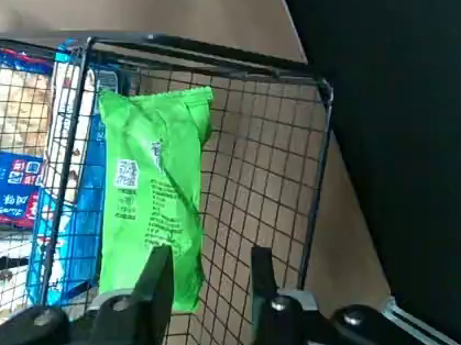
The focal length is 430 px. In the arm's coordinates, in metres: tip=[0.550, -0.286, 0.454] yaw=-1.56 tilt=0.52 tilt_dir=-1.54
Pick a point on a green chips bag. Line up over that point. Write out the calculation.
Green chips bag: at (154, 191)
Going straight down, the gripper lands at: (191, 245)
Gap right in the picture ≈ -0.012 m
Gap up in the picture ≈ 0.022 m
Picture right, in the arm's axes = (cos(yaw), sin(yaw)) = (cos(-1.56), sin(-1.56)) = (0.011, -1.000)
Picture up, in the arm's axes = (-sin(yaw), cos(yaw)) = (1.000, 0.011)
Move = gap right × picture right + gap up × picture up = -0.012 × (0.011, -1.000) + 0.022 × (1.000, 0.011) = (0.022, 0.012) m
Target = tip + move = (0.550, -0.286) + (0.022, 0.012) = (0.572, -0.274) m
Length of the move = √(0.022² + 0.012²) = 0.025 m
Already lined up (within 0.02 m)? 0.025 ≥ 0.02, so no
